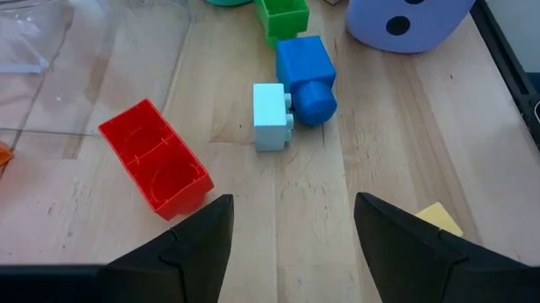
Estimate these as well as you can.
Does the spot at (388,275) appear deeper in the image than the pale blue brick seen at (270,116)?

no

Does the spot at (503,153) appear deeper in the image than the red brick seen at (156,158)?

yes

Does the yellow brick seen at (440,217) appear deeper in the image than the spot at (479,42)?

no

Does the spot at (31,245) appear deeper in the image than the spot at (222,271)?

yes

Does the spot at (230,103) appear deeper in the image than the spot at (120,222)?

yes

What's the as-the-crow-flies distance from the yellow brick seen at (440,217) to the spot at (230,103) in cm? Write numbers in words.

fifteen centimetres

